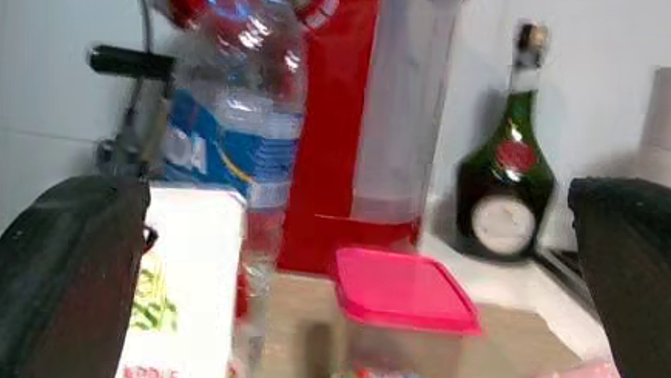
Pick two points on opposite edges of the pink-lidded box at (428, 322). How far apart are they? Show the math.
Actual size ≈ 6.4 cm
Endpoints: (338, 305), (479, 333)
Apparent size = √((479 - 338)² + (333 - 305)²) = 144 px
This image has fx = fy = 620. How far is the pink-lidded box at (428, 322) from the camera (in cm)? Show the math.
Depth = focal length × actual size / apparent size = 620 × 6.4 / 144 = 27.6 cm
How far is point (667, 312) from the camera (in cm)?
7.4
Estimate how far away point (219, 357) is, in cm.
19.5
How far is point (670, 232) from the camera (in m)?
0.074
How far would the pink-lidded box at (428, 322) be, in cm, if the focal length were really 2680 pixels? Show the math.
Depth = focal length × actual size / apparent size = 2680 × 6.4 / 144 = 119.1 cm
